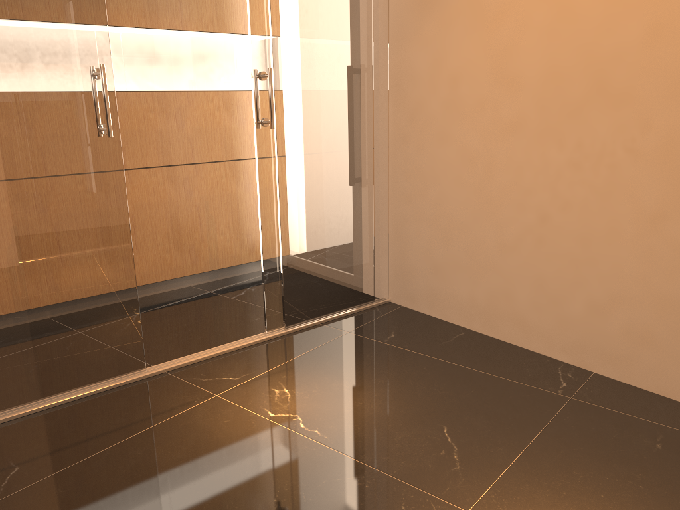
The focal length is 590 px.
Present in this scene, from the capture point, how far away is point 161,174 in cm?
417

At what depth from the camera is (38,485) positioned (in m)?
2.18

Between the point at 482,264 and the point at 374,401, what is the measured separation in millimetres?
1136

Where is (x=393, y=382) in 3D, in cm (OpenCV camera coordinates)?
(26, 63, 292)

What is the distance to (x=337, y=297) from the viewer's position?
3781mm

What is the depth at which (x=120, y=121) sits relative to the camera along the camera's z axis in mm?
3927

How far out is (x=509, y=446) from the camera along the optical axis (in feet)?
7.75

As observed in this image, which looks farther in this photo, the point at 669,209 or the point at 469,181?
the point at 469,181

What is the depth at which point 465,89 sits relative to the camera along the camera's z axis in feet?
10.8

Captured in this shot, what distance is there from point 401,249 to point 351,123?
0.90m

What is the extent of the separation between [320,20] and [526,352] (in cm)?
217

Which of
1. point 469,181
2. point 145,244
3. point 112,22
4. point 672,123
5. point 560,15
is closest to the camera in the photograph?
point 672,123

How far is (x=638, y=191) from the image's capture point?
8.72ft

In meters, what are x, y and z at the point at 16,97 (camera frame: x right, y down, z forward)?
(-1.35, -0.66, 2.46)

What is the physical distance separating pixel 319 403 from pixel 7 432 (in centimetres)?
135

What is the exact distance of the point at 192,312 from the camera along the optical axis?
13.0ft

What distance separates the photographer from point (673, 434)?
2423 millimetres

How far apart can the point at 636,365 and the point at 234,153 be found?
10.1 ft

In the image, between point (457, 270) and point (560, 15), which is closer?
point (560, 15)

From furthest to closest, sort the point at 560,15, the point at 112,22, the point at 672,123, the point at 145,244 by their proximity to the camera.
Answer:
the point at 145,244 > the point at 112,22 > the point at 560,15 > the point at 672,123

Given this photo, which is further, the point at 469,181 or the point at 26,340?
the point at 469,181

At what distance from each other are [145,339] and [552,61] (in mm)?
2717

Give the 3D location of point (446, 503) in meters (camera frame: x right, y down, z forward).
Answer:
(0.37, 0.86, 2.04)
